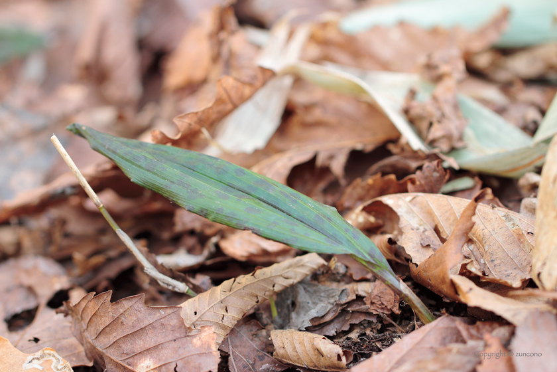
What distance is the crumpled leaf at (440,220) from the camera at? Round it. ~17 cm
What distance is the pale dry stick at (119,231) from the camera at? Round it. ~17 cm
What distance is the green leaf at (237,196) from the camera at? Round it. ~16 cm
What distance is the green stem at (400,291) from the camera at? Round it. ~15 cm
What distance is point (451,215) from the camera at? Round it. ~17 cm
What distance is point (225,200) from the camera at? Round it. ~15 cm
